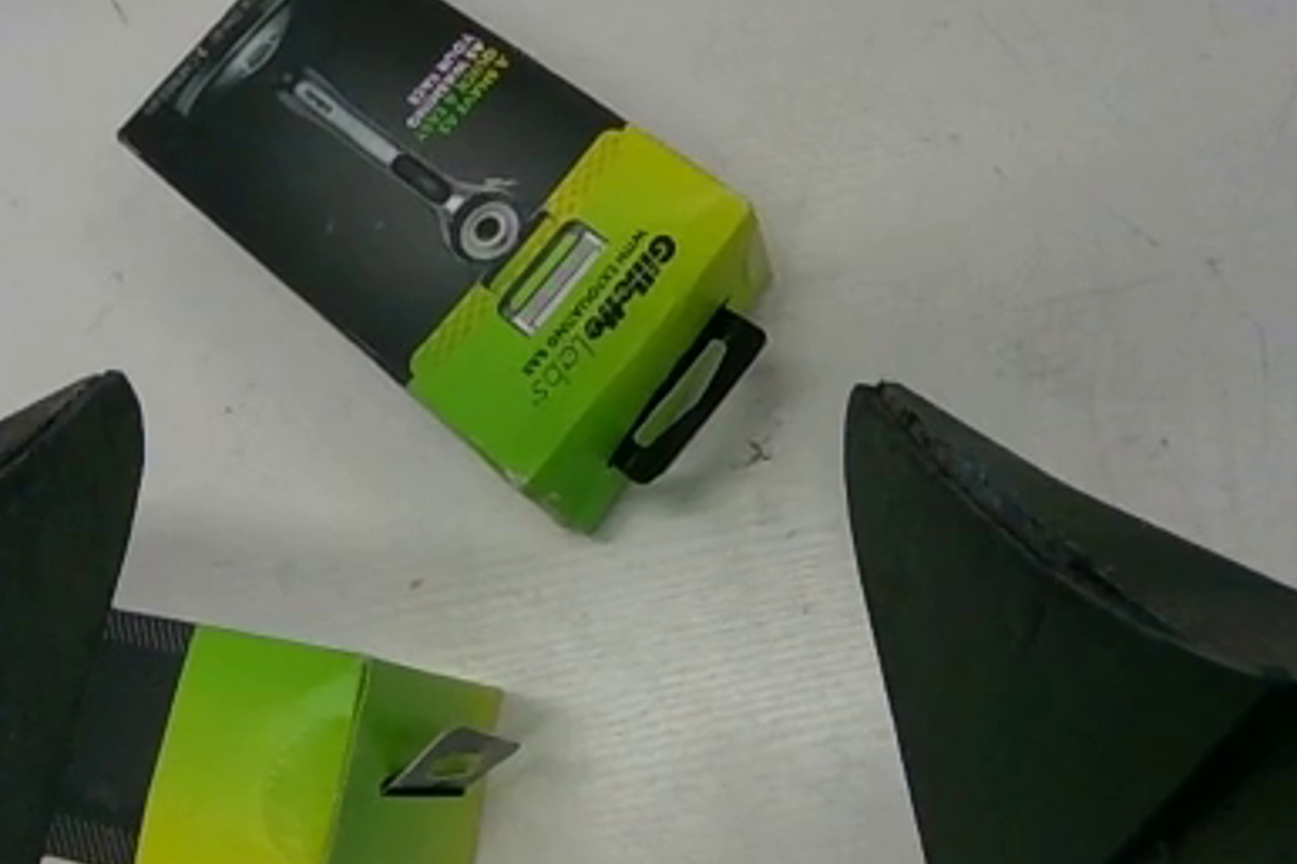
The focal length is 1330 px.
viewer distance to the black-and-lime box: 0.363 m
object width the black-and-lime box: 0.095 m
